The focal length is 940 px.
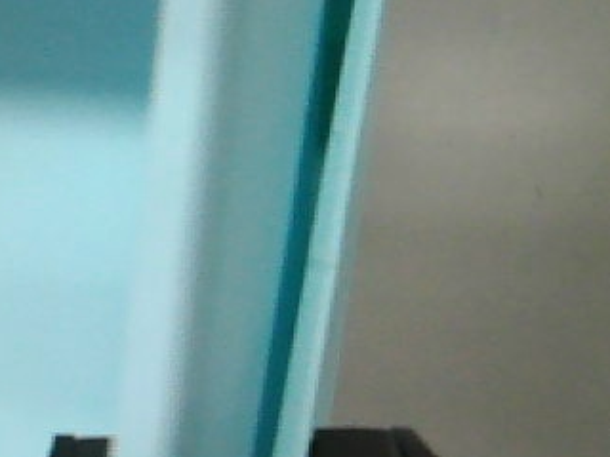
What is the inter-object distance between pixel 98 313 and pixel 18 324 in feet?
0.055

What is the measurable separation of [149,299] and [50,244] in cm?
11.9

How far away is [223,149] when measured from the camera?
8.5 centimetres

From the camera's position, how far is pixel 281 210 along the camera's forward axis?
11.6cm

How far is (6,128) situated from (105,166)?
2.3 cm

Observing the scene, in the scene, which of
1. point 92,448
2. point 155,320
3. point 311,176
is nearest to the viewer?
point 155,320

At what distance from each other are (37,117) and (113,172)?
0.066ft

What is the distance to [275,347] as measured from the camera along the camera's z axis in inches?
4.68

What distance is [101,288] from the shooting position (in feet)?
0.642

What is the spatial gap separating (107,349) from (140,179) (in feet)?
0.124

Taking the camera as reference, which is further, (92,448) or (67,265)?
(67,265)

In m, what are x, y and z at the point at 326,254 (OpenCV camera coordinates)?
(0.003, 0.003, 0.120)

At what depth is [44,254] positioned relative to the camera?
19.1 cm

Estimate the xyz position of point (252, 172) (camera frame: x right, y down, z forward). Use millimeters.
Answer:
(-5, -6, 98)

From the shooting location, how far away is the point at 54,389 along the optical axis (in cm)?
19.3

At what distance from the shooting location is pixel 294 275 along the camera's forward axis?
12.1cm

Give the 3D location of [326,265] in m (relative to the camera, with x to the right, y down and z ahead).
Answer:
(0.003, 0.005, 0.120)

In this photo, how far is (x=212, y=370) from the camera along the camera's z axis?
3.46 inches

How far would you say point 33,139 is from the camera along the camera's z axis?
19.8cm

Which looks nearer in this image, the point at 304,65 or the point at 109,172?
the point at 304,65

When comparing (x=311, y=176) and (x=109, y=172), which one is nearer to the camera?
(x=311, y=176)

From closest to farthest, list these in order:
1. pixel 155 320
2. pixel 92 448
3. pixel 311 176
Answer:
pixel 155 320 < pixel 92 448 < pixel 311 176
